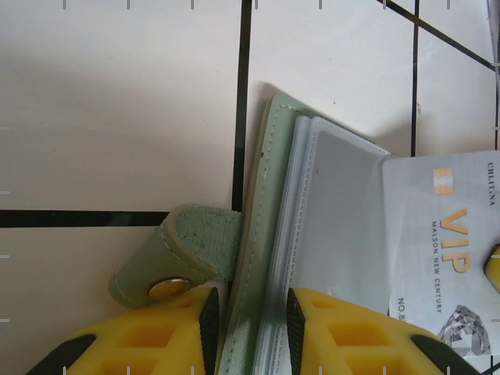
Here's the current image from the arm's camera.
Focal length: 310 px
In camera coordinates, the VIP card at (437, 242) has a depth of 0.129 meters.
